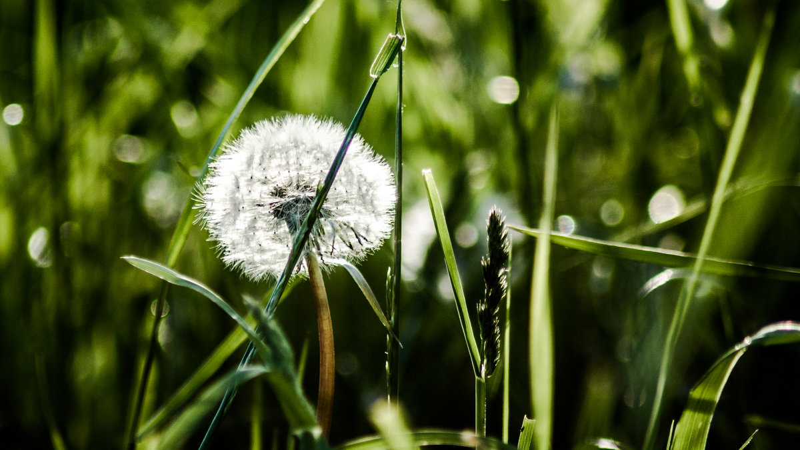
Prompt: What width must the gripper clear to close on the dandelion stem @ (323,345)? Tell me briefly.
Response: I'd estimate 0.3 cm.

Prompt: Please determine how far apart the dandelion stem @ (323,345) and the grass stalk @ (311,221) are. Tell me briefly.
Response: ~2.8 cm

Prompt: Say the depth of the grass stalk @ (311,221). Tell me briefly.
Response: Somewhere near 17.0 cm.

